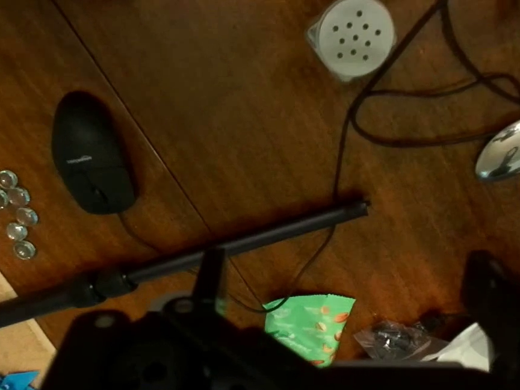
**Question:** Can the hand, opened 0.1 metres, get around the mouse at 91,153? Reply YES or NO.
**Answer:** YES

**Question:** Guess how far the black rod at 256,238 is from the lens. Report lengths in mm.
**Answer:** Approximately 383 millimetres.

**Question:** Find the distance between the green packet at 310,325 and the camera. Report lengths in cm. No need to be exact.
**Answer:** Depth: 43 centimetres.

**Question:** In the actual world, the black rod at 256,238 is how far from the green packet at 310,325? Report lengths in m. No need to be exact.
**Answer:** About 0.11 metres.

